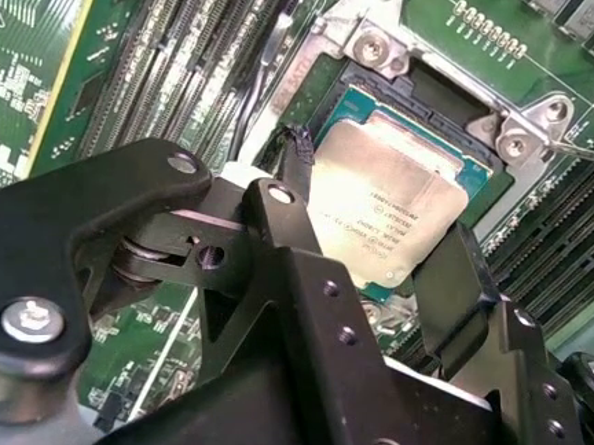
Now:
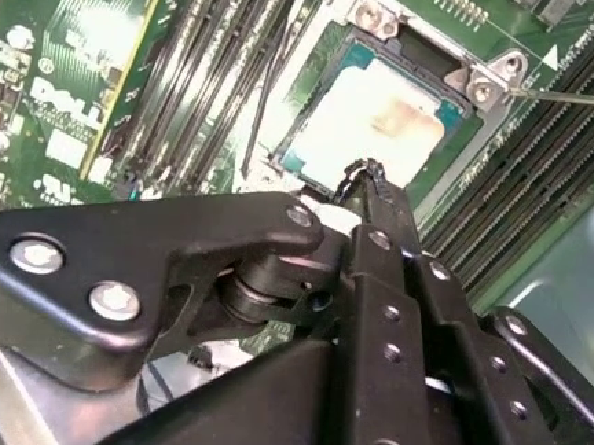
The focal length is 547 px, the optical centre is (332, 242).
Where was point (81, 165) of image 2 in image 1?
hidden
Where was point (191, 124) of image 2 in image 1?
hidden
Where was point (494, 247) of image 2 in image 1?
hidden
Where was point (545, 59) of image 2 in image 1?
out of view
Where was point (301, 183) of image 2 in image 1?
hidden
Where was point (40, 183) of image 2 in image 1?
out of view
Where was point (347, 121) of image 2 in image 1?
[342, 180]
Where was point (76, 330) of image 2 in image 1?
moved
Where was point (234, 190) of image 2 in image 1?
hidden
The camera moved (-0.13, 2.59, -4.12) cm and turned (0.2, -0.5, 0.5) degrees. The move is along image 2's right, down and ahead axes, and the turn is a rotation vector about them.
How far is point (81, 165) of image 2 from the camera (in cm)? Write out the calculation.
In image 1: hidden, so can't triangulate
Depth ≈ 21.3 cm
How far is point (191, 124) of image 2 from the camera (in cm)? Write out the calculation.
In image 1: hidden, so can't triangulate
Depth ≈ 19.9 cm
